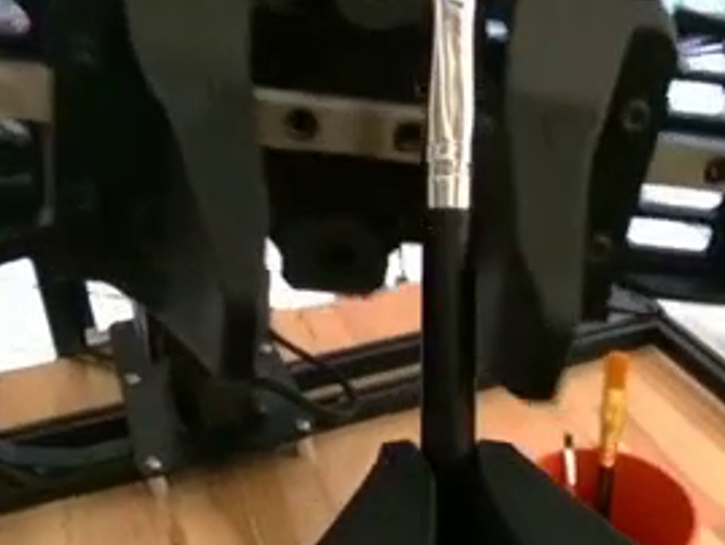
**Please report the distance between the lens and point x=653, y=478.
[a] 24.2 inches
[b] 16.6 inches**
b

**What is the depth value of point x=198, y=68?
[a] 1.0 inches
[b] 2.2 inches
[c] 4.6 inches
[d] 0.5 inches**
c

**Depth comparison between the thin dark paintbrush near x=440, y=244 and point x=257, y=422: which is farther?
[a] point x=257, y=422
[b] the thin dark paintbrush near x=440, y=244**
a

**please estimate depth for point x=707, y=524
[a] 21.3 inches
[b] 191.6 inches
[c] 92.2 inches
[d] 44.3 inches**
a

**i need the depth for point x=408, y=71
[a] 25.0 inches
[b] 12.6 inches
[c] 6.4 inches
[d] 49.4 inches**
c

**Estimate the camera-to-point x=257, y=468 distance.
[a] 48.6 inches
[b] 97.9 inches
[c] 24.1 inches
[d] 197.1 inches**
c

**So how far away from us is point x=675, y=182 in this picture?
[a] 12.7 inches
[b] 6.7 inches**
b

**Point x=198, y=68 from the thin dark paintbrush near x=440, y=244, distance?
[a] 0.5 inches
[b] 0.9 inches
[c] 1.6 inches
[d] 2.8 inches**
c

